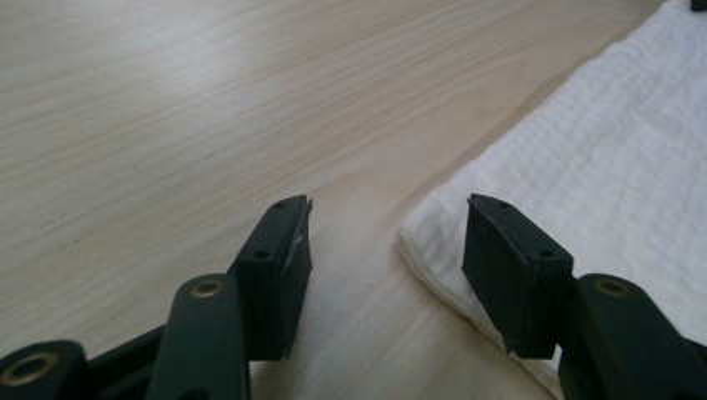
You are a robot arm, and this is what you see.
The photo places the surface at (499, 240) at a depth of 0.08m.
The photo places the surface at (659, 94) at a depth of 0.19m.
The photo places the surface at (604, 175) at a depth of 0.15m.
The photo places the surface at (17, 100) at a depth of 0.13m.
The photo places the surface at (240, 72) at a depth of 0.16m.
The photo places the surface at (631, 44) at a depth of 0.21m.
